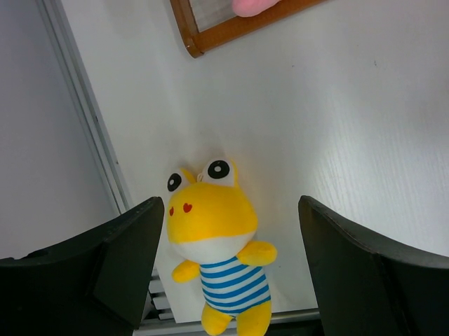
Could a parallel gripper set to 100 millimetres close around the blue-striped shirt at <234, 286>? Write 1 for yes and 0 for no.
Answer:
1
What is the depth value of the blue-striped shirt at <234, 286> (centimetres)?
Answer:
Roughly 29.8 centimetres.
